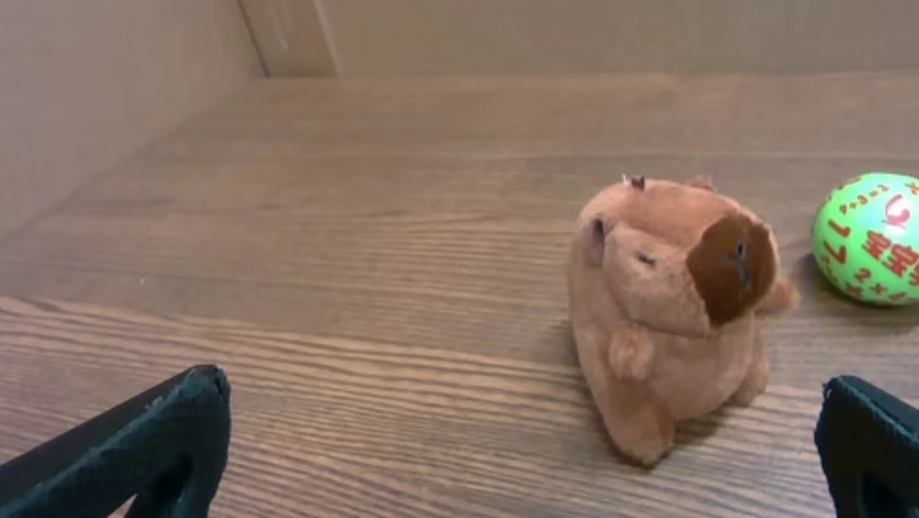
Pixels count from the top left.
Seen from the camera, of the green ball located at (886, 227) and the brown plush animal located at (673, 259) the further one is the green ball.
The brown plush animal located at (673, 259) has a width of nine centimetres.
